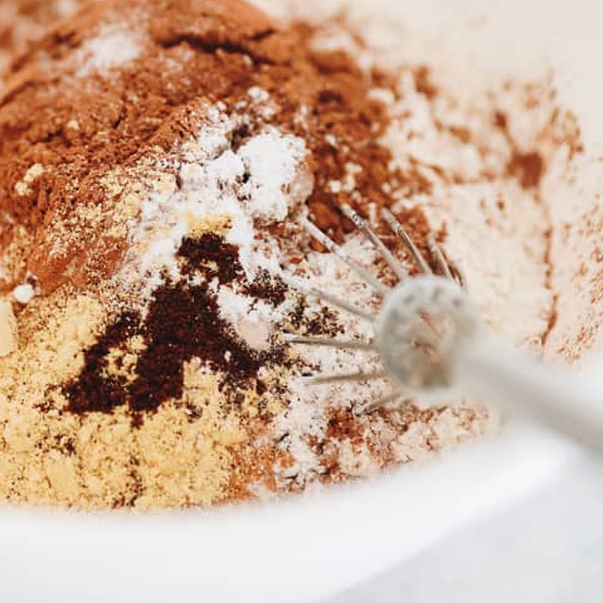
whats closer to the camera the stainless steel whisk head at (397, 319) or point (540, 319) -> The stainless steel whisk head at (397, 319)
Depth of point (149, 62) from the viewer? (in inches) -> 15.2 inches
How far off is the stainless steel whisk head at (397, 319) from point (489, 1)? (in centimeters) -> 11.7 centimeters
